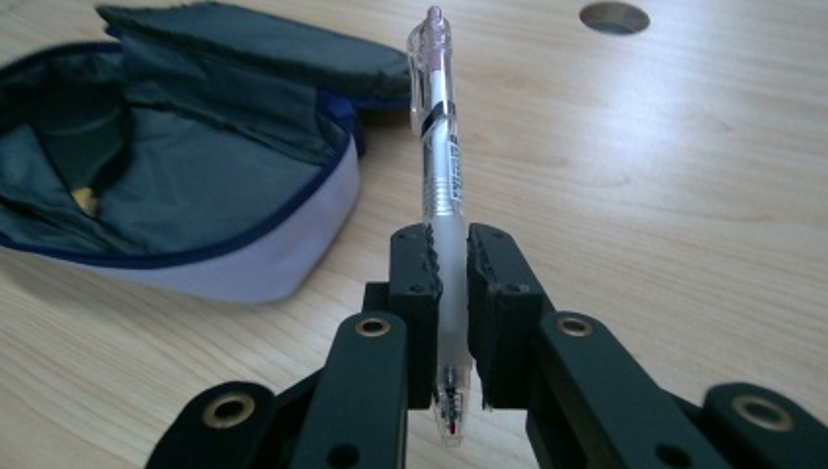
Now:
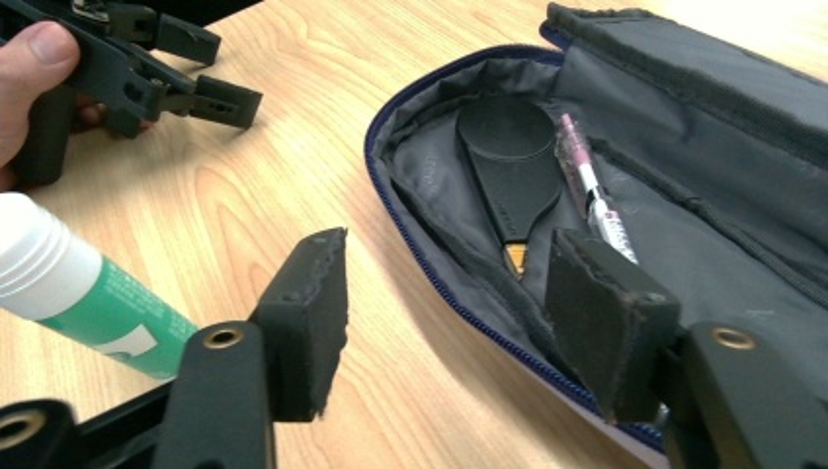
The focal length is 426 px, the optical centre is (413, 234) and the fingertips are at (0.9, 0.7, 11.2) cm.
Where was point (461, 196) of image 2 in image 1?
[46, 172]
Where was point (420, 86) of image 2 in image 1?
out of view
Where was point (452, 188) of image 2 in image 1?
[37, 169]
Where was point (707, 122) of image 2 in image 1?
[212, 66]
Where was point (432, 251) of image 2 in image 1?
[12, 221]
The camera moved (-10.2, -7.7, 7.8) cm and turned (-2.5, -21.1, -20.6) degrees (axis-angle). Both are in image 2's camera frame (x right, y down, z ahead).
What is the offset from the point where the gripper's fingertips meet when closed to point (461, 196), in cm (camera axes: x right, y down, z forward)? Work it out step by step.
Same point in image 1: (46, 172)
Lens distortion: small
Without the rotation = (46, 172) rotated by (2.5, 21.1, 20.6) degrees = (293, 88)
Disparity in x = 293 - 461 = -168 px
Pixels from centre = 293 - 413 = -120 px
Depth = (focal length * move right - pixels from centre * move ahead) / disparity = (426 * (-10.2) - (-120) * 7.8) / (-168) = (-4345.2 - (-936)) / (-168) = -3409.2 / (-168) = 20.3 cm
Right of the camera = (x - centre x) * depth / focal length = (461 - 413) * 20.3 / 426 = 2.3 cm
Down from the camera = (y - centre y) * depth / focal length = (196 - 234) * 20.3 / 426 = -1.8 cm
Offset = (right, down, depth) - fingertips = (2.3, -1.8, 20.3) - (0.9, 0.7, 11.2) = (1.4, -2.5, 9.1) cm
Between the fingers? no
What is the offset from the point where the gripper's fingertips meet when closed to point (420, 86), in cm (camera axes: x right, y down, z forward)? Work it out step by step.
Same point in image 1: out of view, so can't triangulate
Estimated depth ~ 20.3 cm
Right of the camera = (x - centre x) * depth / focal length = (420 - 413) * 20.3 / 426 = 0.3 cm
Down from the camera = (y - centre y) * depth / focal length = (86 - 234) * 20.3 / 426 = -7.1 cm
Offset = (right, down, depth) - fingertips = (0.3, -7.1, 20.3) - (0.9, 0.7, 11.2) = (-0.6, -7.8, 9.1) cm
Between the fingers? no
